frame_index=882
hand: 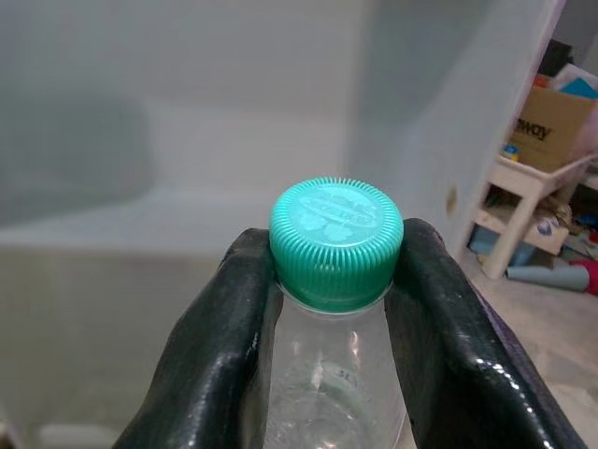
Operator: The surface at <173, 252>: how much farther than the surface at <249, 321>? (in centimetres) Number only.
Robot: 20.6
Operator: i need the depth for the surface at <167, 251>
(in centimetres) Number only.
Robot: 26.9
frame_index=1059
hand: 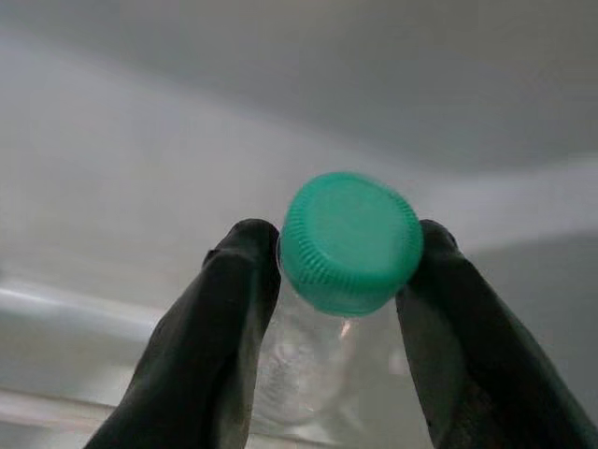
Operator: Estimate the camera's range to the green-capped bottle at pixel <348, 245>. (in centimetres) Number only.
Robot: 7.7
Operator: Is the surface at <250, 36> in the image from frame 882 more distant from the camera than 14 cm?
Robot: Yes
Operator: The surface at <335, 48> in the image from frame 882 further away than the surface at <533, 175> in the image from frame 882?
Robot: No
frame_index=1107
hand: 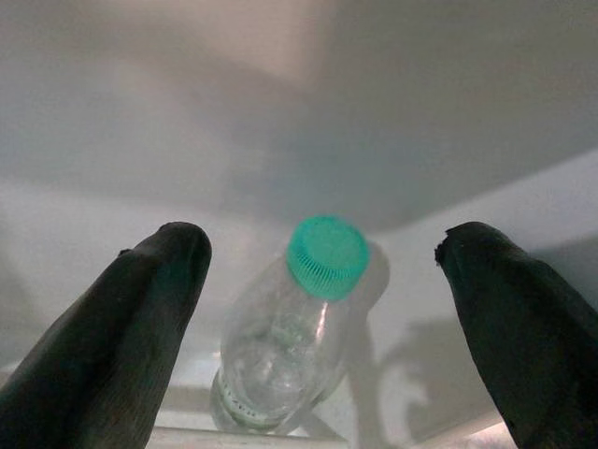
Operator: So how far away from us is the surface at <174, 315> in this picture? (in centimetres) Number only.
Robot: 8.2
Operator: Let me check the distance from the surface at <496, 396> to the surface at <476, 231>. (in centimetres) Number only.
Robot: 3.7
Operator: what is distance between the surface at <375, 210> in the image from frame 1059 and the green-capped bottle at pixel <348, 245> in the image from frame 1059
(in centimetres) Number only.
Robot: 1.0
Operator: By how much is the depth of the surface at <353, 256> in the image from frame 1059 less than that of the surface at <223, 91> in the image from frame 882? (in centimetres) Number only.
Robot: 18.2
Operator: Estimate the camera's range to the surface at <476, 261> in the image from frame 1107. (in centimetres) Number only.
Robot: 8.6
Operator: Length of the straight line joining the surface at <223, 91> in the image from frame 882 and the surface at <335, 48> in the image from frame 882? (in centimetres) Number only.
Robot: 7.9
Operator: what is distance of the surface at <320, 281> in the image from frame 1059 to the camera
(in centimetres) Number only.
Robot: 7.5
